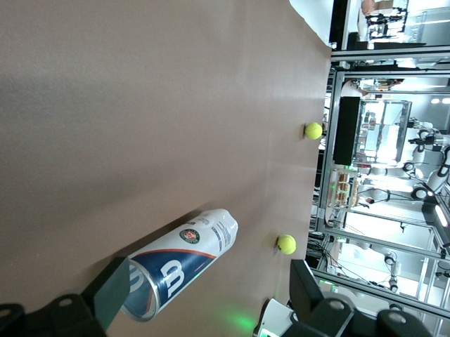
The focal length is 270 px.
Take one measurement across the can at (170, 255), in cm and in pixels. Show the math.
Physical span: about 7.2 cm
Edge pixels: (156, 240), (192, 280)
Span in the image = sqrt((192 - 156)^2 + (280 - 240)^2) = 54 px
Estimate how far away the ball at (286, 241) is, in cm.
92.4
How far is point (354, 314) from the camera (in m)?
0.10
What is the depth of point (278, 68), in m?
0.73
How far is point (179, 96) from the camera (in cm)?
38.6
